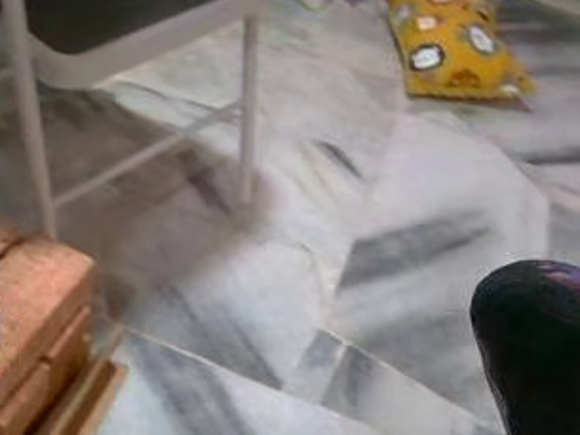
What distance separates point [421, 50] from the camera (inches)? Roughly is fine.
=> 65 inches
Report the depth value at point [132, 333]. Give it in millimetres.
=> 1016 millimetres
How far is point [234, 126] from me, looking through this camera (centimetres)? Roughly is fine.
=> 142 centimetres
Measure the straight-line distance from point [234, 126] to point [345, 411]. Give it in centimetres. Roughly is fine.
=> 60 centimetres
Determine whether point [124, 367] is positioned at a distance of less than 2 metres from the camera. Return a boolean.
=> true
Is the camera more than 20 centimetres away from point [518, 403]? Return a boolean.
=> false
